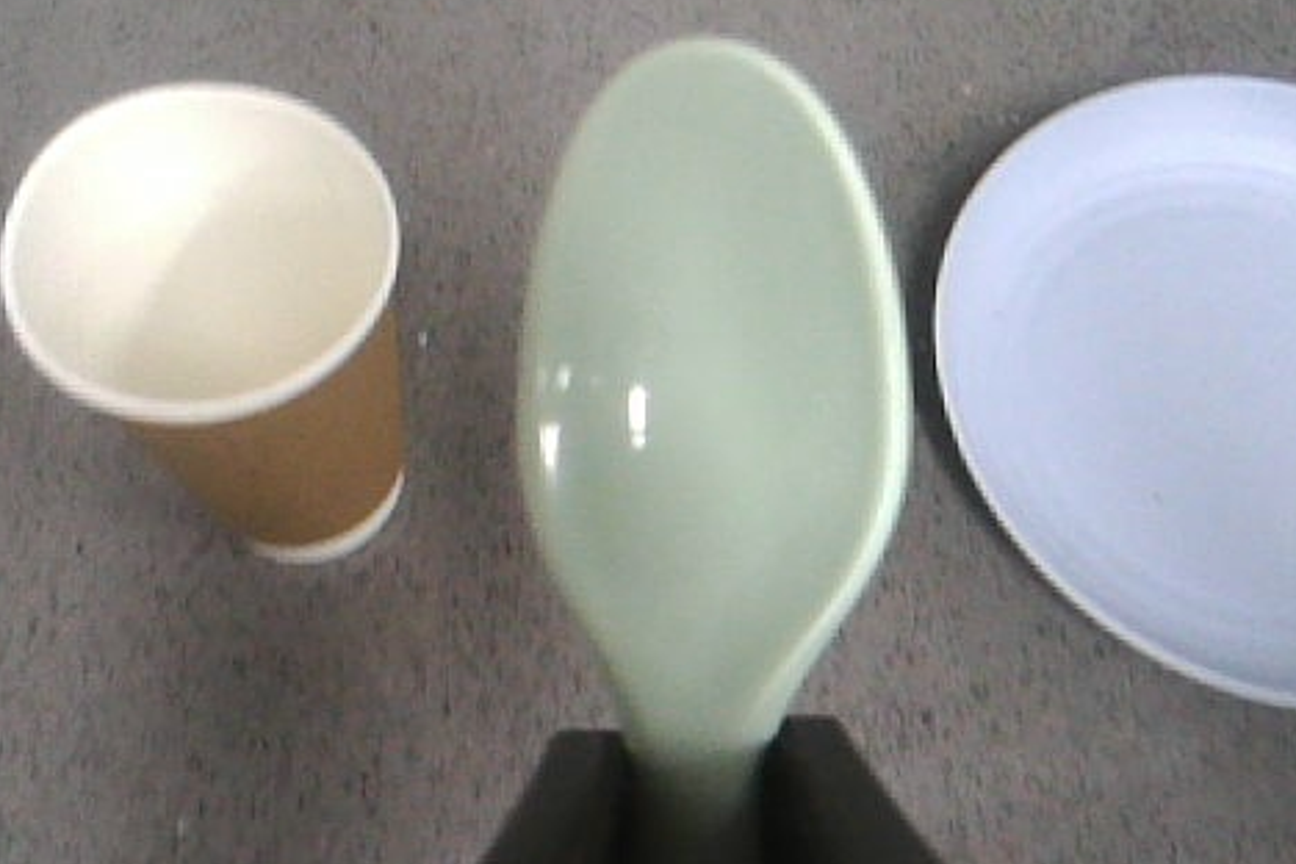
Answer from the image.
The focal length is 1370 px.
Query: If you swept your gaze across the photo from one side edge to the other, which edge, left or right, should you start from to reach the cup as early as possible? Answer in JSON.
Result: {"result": "left"}
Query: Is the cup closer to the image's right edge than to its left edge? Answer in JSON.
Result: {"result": "no"}
